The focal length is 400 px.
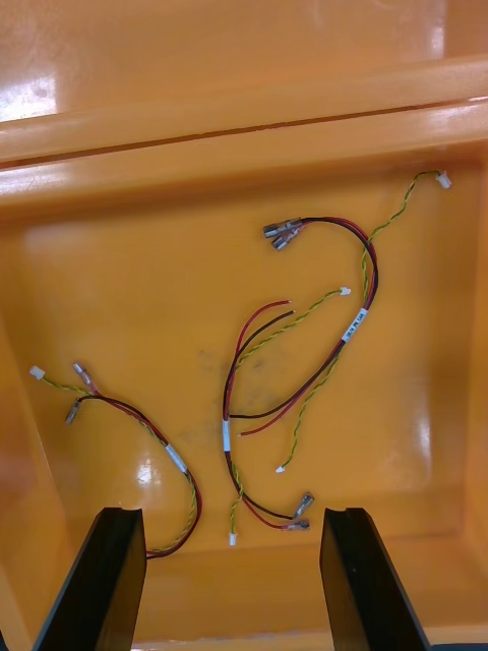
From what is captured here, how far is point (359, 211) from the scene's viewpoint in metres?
0.233

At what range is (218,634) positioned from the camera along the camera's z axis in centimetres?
25.7

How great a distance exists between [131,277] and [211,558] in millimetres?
224

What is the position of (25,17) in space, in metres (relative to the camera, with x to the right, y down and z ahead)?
(-0.109, -0.159, 0.206)

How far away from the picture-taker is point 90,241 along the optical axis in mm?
240

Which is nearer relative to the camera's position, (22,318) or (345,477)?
(22,318)

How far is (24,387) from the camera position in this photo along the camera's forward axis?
10.57 inches

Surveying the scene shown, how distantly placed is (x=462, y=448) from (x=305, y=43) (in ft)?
0.901

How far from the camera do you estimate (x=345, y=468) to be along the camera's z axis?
0.940 ft

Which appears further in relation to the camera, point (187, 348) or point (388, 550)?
point (388, 550)

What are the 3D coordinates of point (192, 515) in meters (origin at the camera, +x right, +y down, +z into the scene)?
(-0.032, 0.143, 0.300)

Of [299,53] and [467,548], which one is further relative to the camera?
[467,548]

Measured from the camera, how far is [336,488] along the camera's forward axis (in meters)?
0.292

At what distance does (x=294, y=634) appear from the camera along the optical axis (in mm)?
251

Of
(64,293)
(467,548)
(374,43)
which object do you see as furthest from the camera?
(467,548)

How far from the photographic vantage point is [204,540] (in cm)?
30.8

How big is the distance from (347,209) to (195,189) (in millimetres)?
88

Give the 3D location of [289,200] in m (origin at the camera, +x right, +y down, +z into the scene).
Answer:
(0.031, -0.072, 0.232)

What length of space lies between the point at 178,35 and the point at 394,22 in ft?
0.368

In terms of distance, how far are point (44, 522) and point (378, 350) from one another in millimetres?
260

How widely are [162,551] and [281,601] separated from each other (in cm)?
9.7

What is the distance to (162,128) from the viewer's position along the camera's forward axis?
16.3 centimetres

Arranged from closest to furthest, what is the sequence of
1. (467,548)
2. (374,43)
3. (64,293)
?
(374,43), (64,293), (467,548)
